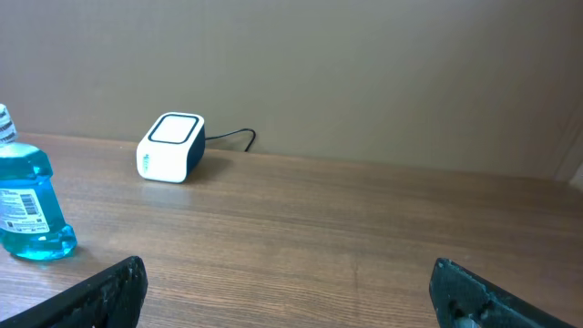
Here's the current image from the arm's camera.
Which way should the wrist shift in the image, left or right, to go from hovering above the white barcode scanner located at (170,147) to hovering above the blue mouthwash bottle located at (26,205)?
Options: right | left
left
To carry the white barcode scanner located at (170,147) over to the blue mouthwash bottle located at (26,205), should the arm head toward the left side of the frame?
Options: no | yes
yes
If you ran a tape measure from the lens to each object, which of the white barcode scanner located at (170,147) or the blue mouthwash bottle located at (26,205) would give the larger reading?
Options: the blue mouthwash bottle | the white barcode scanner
the white barcode scanner
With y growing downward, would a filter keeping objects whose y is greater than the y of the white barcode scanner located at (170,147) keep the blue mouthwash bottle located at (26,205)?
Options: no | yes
yes
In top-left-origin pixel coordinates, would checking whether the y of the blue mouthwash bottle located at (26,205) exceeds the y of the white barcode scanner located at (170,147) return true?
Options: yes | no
yes
